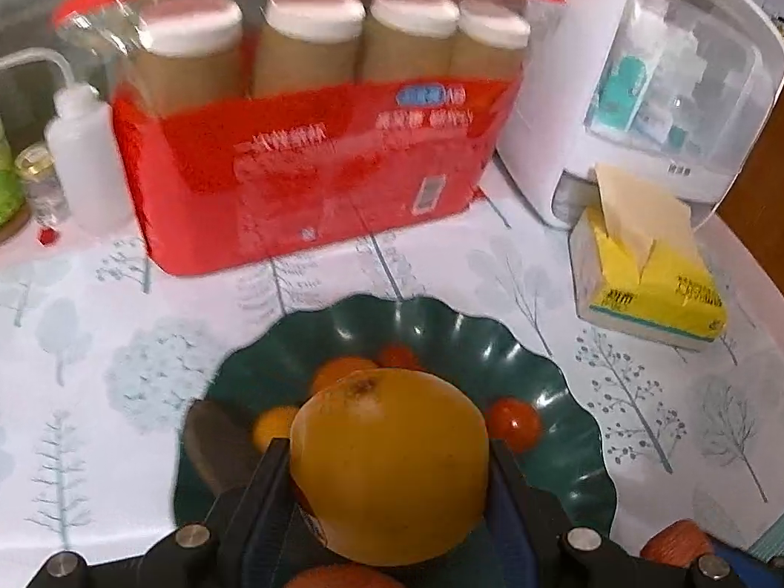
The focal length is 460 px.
> the large yellow fruit broader than 9 centimetres
no
> The large yellow fruit and the dark green scalloped plate: which of them is farther from the lens?
dark green scalloped plate
